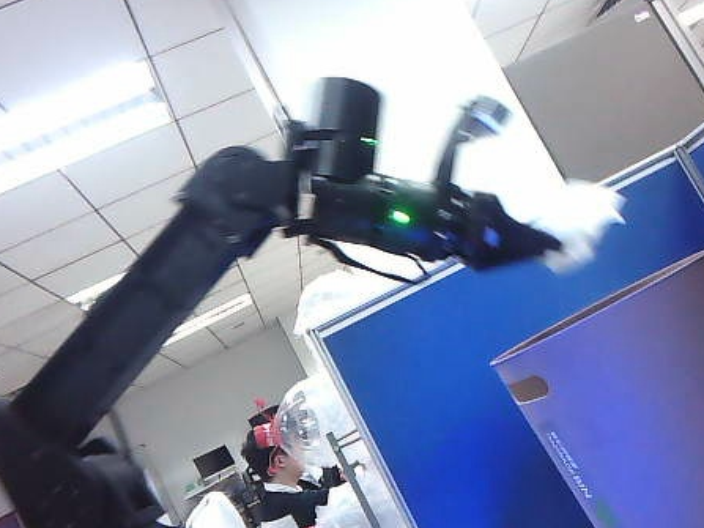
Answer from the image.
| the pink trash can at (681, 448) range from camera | 48cm. |
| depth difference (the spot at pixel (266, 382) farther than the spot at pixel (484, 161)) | 286cm. |
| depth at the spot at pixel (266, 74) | 224cm. |
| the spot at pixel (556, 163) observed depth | 207cm. |
